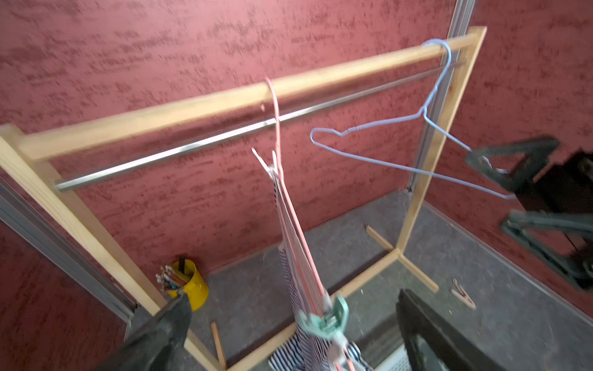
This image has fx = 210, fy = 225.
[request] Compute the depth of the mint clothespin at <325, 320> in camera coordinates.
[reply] 0.179 m
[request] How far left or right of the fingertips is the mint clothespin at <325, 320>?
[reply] 0.027 m to the right
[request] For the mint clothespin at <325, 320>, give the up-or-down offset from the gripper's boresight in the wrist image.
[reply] 0.091 m down
